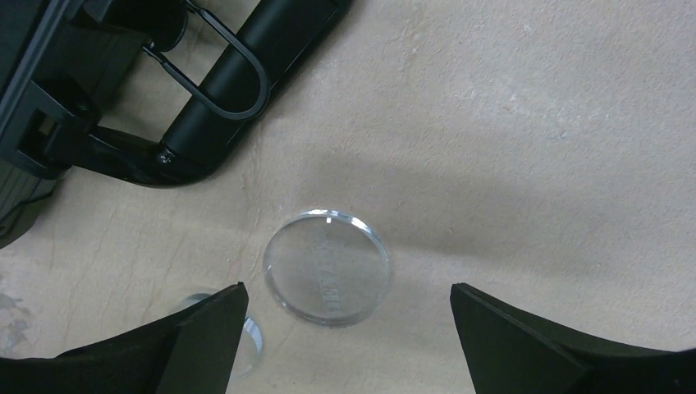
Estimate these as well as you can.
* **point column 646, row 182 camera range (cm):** 15
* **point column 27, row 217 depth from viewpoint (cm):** 18
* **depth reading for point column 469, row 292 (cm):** 13
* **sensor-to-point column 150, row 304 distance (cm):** 21
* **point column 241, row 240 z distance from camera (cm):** 19
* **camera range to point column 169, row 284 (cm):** 20
